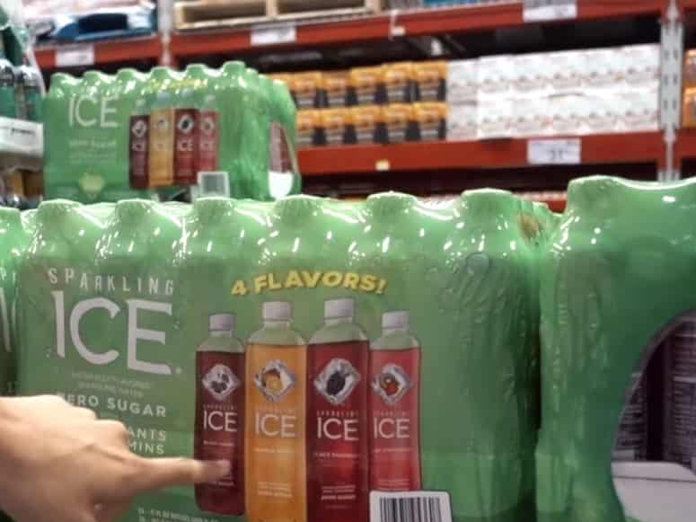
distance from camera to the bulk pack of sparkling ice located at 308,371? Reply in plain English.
The distance from the camera to the bulk pack of sparkling ice located at 308,371 comes out to 1.29 meters.

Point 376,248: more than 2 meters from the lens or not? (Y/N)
N

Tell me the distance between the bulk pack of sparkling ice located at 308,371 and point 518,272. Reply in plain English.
Straight-line distance, the bulk pack of sparkling ice located at 308,371 to point 518,272: 0.18 meters.

